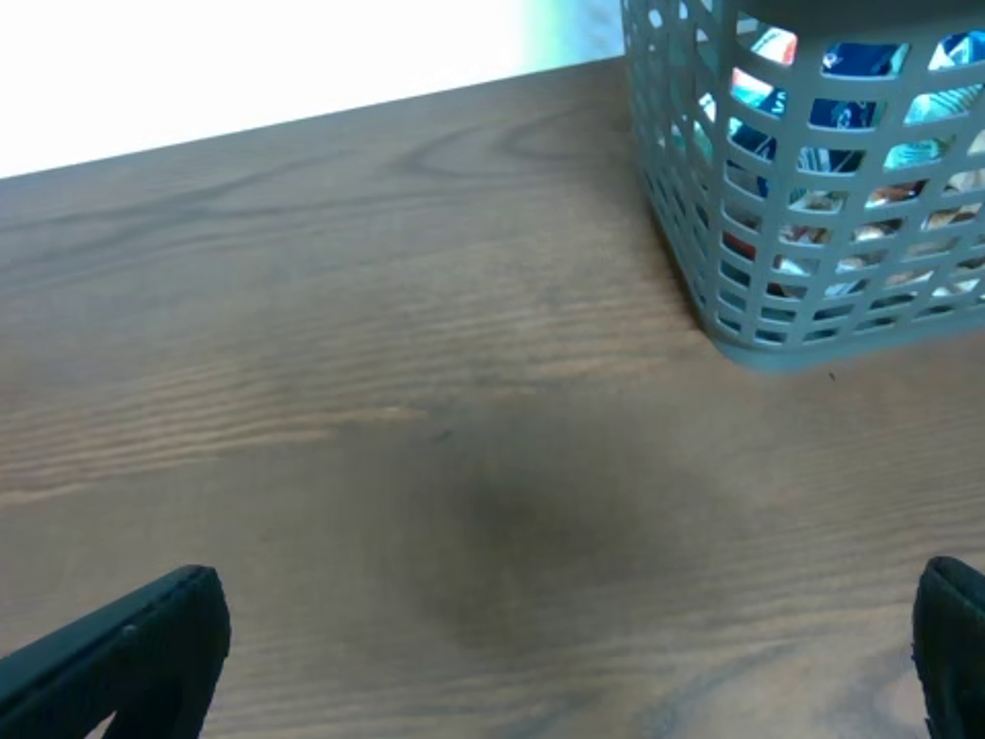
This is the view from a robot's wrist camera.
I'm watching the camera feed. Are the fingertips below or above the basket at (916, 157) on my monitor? below
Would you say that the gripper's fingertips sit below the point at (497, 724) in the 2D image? no
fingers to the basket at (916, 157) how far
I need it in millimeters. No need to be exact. 262
